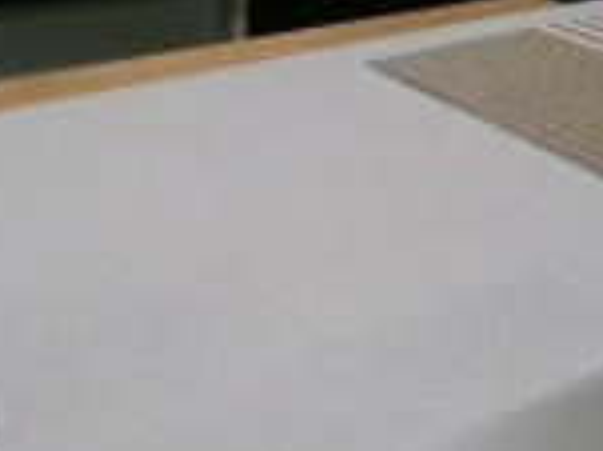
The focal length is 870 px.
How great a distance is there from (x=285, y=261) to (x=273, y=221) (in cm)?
3.2

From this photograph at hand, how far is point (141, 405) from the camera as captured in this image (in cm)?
25.6

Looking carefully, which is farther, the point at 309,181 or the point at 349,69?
the point at 349,69

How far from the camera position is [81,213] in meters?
0.359

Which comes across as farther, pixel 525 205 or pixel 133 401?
pixel 525 205

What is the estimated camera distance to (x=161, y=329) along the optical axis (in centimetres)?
29.0

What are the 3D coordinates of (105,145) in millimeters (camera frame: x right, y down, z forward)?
(-94, -38, 421)

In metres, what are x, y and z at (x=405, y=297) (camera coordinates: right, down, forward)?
(0.037, 0.026, 0.312)

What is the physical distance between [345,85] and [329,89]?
1.1 centimetres

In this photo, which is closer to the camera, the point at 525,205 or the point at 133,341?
the point at 133,341

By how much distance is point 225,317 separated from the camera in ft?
0.976

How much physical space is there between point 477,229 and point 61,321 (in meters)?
0.169

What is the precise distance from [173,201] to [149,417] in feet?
0.448

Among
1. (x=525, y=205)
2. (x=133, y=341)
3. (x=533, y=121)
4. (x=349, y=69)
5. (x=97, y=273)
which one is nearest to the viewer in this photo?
(x=133, y=341)

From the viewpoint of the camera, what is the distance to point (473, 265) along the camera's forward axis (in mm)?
332

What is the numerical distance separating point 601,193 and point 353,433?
199mm

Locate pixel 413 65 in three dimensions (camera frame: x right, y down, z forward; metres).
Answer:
(0.068, -0.097, 0.530)

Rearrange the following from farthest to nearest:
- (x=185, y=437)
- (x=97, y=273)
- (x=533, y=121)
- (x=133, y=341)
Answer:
(x=533, y=121) > (x=97, y=273) > (x=133, y=341) > (x=185, y=437)

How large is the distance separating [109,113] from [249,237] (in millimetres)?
149

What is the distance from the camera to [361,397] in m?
0.263

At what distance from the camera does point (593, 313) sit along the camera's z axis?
30.6cm

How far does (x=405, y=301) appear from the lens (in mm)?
309

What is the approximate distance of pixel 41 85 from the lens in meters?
0.492
